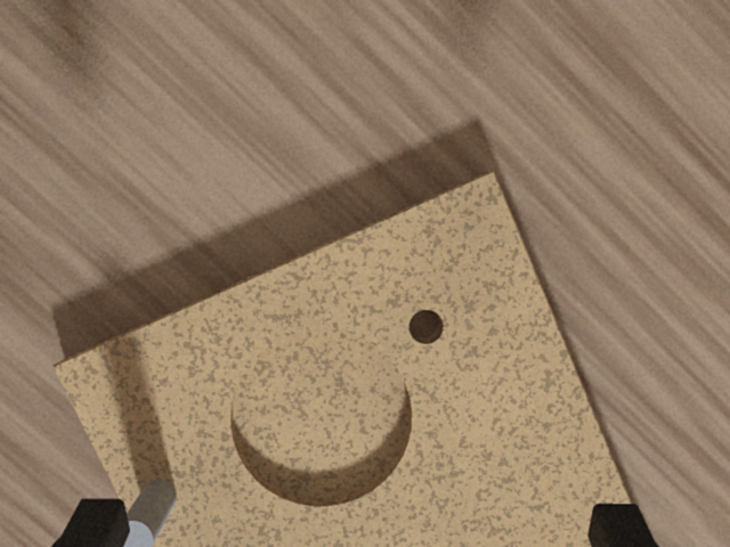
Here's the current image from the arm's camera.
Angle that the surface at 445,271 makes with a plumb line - 90 degrees
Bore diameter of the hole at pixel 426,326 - 1 centimeter
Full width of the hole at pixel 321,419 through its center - 5 centimeters
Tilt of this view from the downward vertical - 6 degrees
